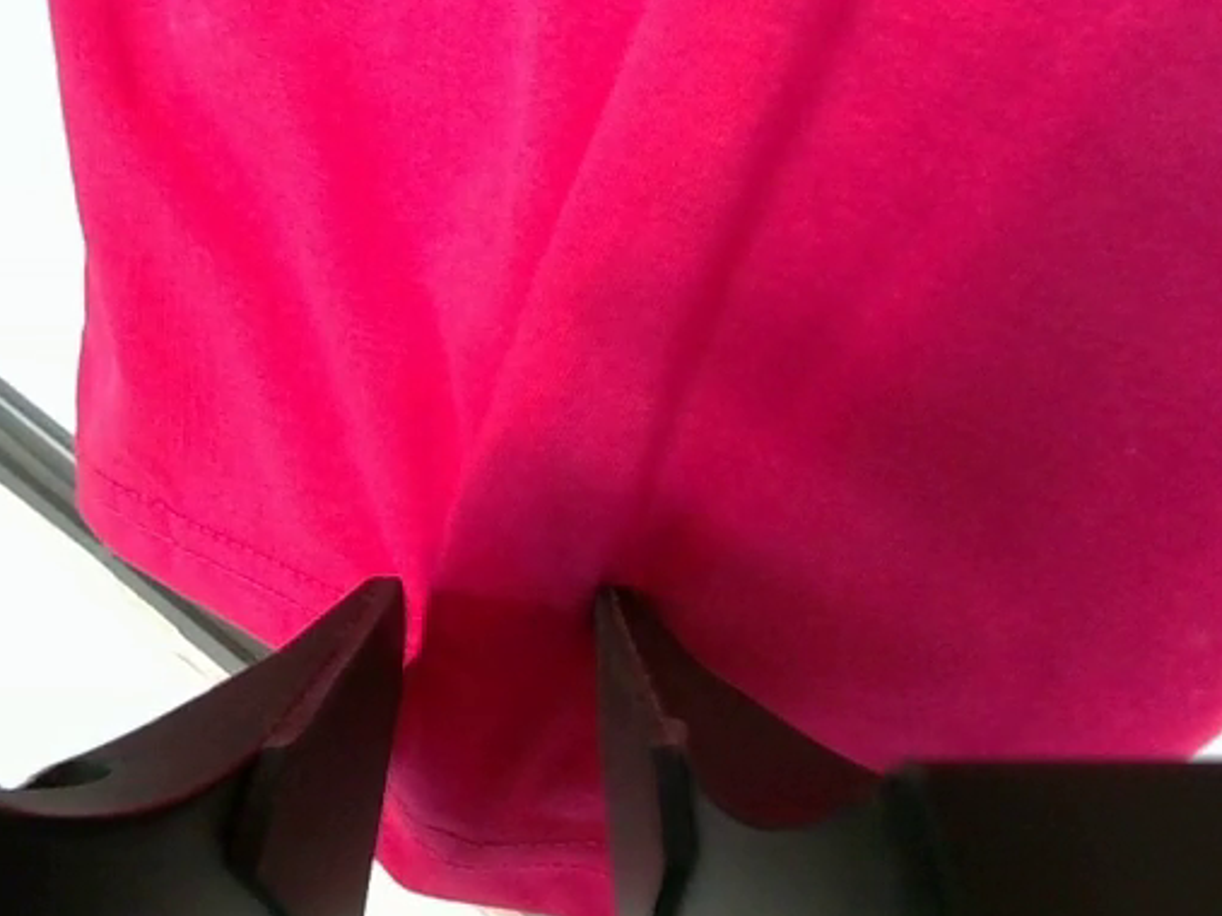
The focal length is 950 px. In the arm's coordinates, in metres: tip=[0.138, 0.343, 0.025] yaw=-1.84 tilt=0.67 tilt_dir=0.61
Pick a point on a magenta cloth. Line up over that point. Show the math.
Magenta cloth: pixel (813, 278)
Going straight down, the gripper lands at: (498, 613)
Error right in the picture ≈ 0.040 m
Error up in the picture ≈ 0.057 m
Picture right, in the arm's axes = (cos(yaw), sin(yaw)) = (cos(-1.84), sin(-1.84)) = (-0.266, -0.964)
Picture up, in the arm's axes = (-sin(yaw), cos(yaw)) = (0.964, -0.266)
Move = error right × picture right + error up × picture up = 0.040 × (-0.266, -0.964) + 0.057 × (0.964, -0.266) = (0.044, -0.054) m
Target = tip + move = (0.138, 0.343) + (0.044, -0.054) = (0.182, 0.289) m
Length of the move = √(0.044² + (-0.054)²) = 0.070 m
Lined up before the move (within 0.02 m)? 0.070 ≥ 0.02, so no
